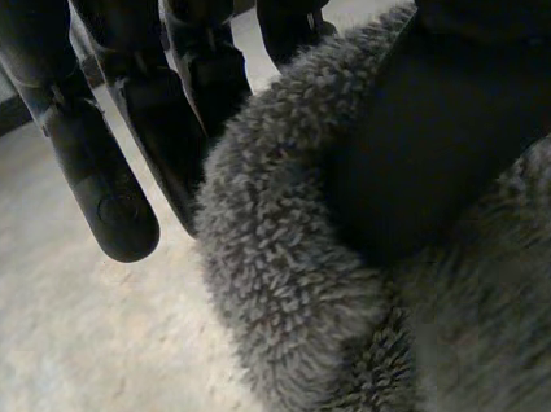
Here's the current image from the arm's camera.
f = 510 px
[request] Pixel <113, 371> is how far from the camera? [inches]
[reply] ~28.4in
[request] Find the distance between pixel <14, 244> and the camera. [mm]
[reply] ~994mm
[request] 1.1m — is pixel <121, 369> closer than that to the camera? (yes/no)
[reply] Yes
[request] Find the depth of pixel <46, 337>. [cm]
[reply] ~80.8cm
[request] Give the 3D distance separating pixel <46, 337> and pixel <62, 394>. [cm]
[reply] ~12.2cm
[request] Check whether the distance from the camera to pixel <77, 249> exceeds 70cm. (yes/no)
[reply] Yes
